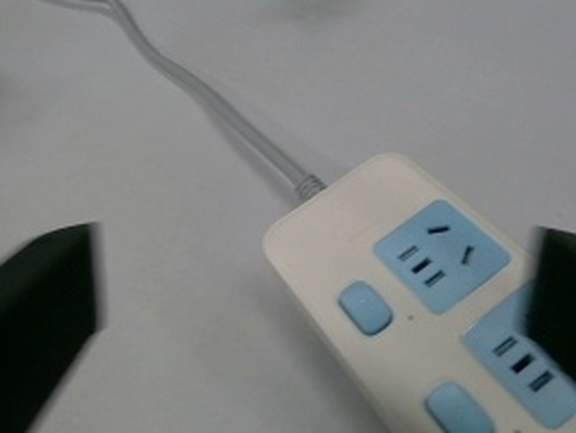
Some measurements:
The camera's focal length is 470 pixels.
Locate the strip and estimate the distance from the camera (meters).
<442, 305>, 0.156 m
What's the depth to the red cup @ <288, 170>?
red cup not visible
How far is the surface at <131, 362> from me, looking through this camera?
approximately 0.198 m
